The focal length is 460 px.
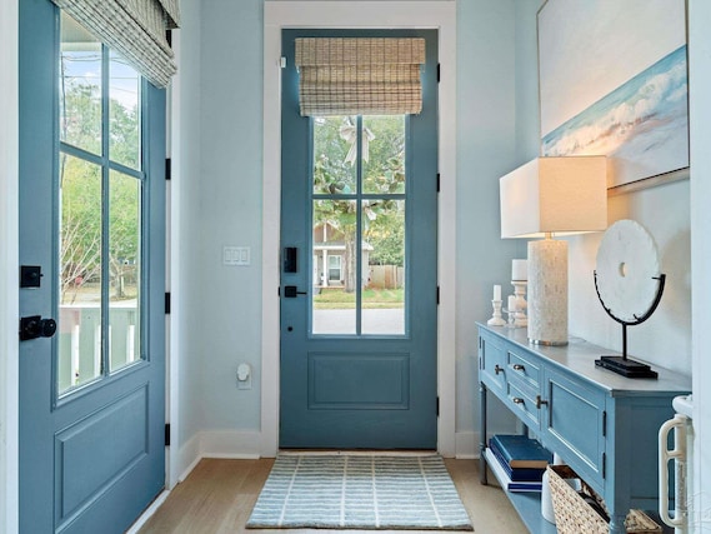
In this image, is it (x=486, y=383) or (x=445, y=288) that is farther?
(x=445, y=288)

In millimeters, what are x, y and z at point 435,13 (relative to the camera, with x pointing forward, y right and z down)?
(2663, 464, -1472)

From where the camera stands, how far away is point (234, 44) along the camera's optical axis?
269cm

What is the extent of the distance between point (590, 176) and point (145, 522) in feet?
7.41

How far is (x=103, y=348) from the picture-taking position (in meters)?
1.75

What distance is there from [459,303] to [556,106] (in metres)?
1.15

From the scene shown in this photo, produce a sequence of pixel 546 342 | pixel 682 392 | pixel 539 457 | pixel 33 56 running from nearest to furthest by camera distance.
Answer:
pixel 682 392, pixel 33 56, pixel 546 342, pixel 539 457

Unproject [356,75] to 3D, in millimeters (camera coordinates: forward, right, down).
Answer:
(2658, 7, -1108)

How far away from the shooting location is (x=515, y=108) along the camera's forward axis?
2683 mm

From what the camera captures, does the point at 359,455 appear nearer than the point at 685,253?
No

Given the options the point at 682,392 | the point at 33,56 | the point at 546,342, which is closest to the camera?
the point at 682,392

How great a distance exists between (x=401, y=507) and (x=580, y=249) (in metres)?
1.40

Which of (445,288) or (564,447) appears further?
(445,288)

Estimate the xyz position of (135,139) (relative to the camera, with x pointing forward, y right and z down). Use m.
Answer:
(2.02, -0.97, -0.56)

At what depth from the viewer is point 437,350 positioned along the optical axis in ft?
8.85

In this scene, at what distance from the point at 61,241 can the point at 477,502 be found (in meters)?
2.06

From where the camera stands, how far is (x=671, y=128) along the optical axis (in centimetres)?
140

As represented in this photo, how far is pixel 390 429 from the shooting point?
2.71 meters

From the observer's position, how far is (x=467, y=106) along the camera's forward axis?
8.82 feet

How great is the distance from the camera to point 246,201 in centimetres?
269

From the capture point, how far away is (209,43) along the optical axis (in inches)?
106

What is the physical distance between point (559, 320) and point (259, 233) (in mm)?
1696

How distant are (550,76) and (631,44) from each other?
644mm
